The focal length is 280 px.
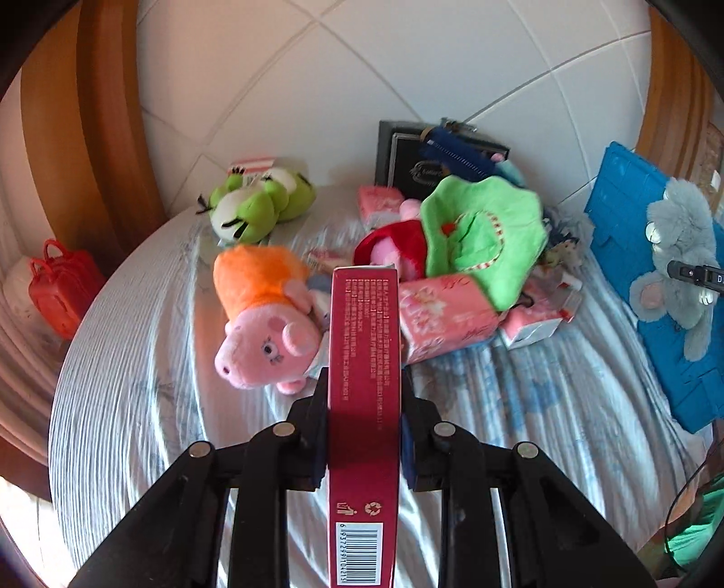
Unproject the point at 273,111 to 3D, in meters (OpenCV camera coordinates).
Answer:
(-0.198, -0.439, 0.493)

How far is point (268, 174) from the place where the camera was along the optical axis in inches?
18.07

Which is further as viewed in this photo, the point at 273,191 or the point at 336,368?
the point at 273,191

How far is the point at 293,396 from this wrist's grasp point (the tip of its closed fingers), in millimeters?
177

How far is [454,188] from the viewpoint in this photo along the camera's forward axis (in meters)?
0.37

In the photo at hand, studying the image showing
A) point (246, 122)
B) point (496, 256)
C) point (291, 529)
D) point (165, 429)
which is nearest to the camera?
point (291, 529)

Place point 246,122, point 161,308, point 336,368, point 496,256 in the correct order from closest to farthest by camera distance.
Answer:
point 336,368 → point 496,256 → point 161,308 → point 246,122

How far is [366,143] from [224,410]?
615 millimetres

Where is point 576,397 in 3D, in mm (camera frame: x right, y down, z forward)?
(299, 127, 284)

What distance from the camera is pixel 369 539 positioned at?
0.07 metres

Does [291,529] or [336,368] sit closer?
[336,368]

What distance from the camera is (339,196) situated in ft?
1.98

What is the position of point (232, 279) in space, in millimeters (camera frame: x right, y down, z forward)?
(-149, -30, 298)

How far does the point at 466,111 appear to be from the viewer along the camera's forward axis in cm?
52.2

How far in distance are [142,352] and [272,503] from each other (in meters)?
0.39

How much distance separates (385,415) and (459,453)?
3.0 centimetres

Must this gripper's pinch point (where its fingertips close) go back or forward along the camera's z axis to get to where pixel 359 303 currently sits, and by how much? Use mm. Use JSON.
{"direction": "back", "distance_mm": 28}

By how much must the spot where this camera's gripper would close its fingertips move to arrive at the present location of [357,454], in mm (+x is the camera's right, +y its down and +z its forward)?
(-1, 14, -48)

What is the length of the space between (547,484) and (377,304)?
0.08 meters

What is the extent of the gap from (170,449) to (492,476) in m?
0.31

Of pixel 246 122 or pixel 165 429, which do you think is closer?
pixel 165 429

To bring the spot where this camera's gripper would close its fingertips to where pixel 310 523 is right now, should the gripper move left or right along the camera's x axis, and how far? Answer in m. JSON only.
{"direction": "left", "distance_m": 0.046}

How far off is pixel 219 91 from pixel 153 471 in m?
0.71

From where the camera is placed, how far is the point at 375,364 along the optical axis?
0.09 meters

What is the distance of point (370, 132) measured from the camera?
560mm

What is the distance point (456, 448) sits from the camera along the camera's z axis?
0.07 metres

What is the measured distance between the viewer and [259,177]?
1.749 ft
